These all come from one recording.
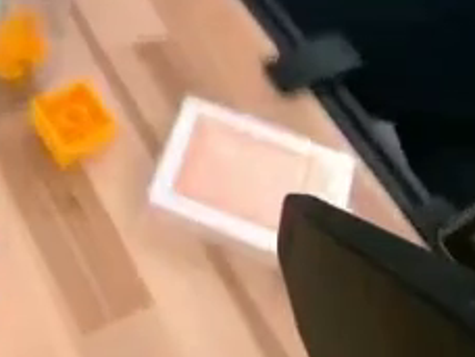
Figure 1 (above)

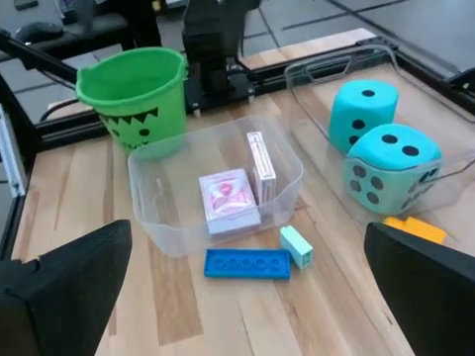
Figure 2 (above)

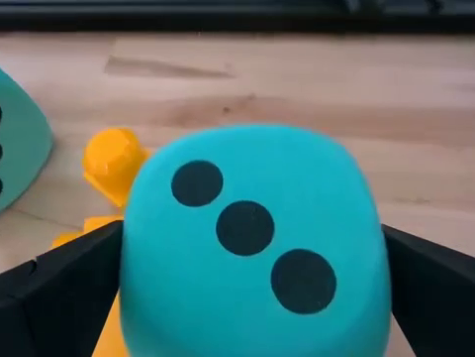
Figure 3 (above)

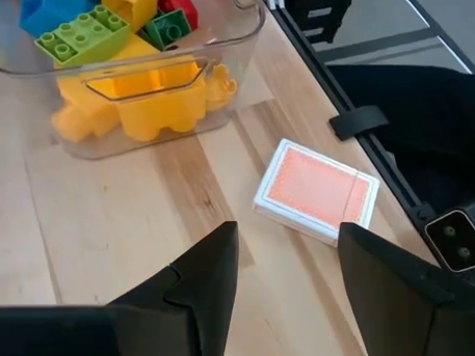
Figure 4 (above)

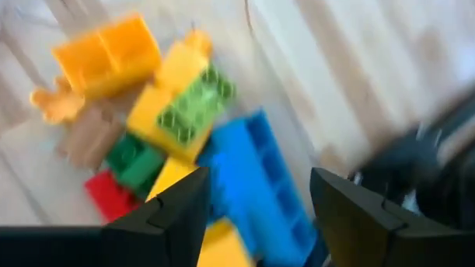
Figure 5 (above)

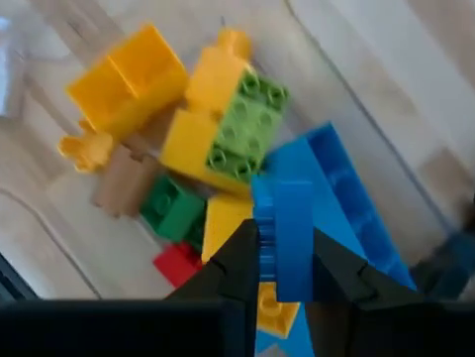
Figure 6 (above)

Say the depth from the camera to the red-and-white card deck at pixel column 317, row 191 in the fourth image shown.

Its depth is about 10.6 in.

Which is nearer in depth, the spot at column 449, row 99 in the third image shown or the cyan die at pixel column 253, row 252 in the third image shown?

Pretty sure it's the cyan die at pixel column 253, row 252 in the third image shown.

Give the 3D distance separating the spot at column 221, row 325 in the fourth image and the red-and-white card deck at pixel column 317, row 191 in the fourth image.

Approximately 8.0 in.

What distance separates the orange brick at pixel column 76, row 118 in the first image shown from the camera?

The depth is 13.1 in.

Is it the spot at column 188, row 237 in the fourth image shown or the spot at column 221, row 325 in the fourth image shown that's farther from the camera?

The spot at column 188, row 237 in the fourth image shown is the farther one.

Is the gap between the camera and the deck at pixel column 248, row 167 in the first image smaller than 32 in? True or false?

True

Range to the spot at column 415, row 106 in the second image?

The spot at column 415, row 106 in the second image sits about 22.5 in away.

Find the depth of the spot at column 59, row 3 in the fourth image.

The depth is 10.9 in.

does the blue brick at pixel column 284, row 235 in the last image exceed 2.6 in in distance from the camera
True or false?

True

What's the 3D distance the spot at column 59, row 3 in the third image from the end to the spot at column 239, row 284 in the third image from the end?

They're about 10.3 in apart.

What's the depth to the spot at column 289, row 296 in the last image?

That's 3.3 in.

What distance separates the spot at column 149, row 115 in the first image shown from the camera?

Around 14.5 in.

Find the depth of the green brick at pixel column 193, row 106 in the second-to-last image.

I'd say 7.6 in.

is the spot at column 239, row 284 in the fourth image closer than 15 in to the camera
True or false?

True

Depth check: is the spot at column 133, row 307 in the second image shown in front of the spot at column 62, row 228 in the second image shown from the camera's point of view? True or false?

True

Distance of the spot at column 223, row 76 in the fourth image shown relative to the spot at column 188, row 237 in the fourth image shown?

Estimated: 5.0 in.

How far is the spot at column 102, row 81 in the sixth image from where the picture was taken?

It's about 7.4 in away.

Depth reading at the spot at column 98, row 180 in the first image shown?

It's about 13.4 in away.

